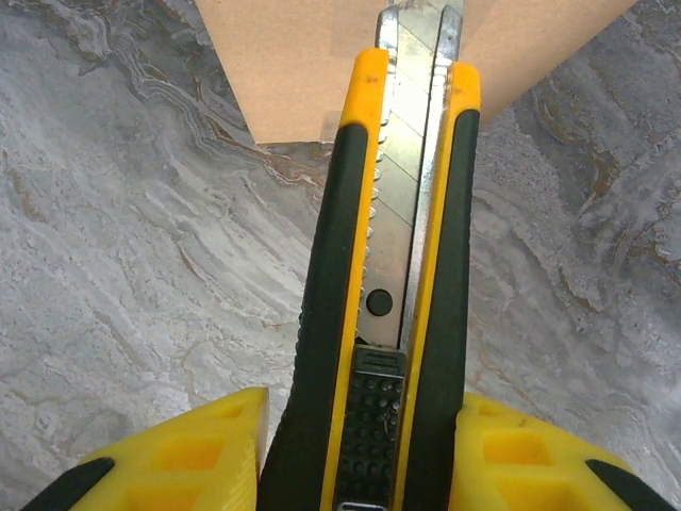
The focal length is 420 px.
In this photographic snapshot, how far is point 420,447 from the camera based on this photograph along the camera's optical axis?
7.3 centimetres

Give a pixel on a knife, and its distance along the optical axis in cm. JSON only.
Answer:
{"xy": [394, 213], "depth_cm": 8.4}

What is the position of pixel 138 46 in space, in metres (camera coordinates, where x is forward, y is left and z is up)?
(0.247, 0.122, 0.126)

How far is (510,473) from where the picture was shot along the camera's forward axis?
59 millimetres

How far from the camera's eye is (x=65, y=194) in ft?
0.783

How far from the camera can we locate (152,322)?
0.240m

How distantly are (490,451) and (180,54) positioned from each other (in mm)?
268

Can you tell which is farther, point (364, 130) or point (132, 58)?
point (132, 58)

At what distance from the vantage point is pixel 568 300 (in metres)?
0.269

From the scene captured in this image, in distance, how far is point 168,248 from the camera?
0.244 meters

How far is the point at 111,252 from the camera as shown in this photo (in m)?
0.240

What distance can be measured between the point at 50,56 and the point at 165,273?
0.144 metres

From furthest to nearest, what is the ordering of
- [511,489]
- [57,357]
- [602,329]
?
[602,329]
[57,357]
[511,489]

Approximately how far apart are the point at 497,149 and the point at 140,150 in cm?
22.2

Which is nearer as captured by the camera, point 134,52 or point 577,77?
point 134,52

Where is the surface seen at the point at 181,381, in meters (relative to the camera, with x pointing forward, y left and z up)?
(0.241, 0.093, -0.073)

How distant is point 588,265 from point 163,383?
10.90 inches

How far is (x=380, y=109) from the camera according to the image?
0.083m
